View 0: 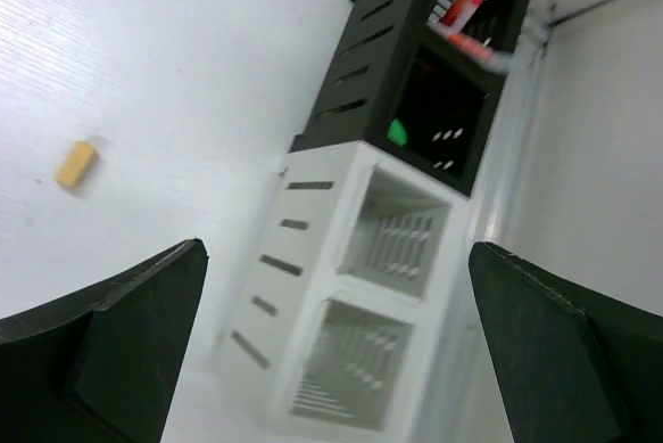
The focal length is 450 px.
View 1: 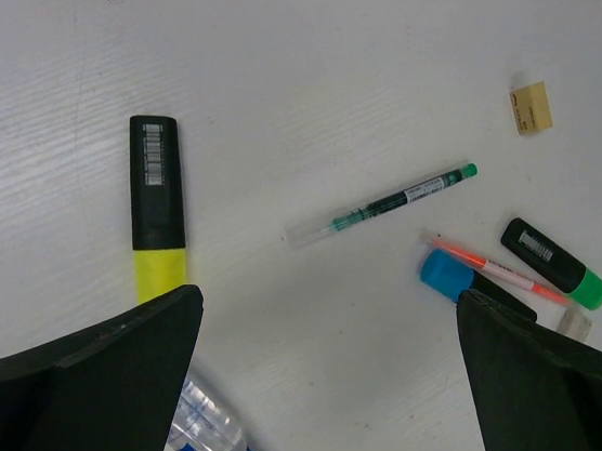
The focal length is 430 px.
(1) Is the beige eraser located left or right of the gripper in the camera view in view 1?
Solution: right
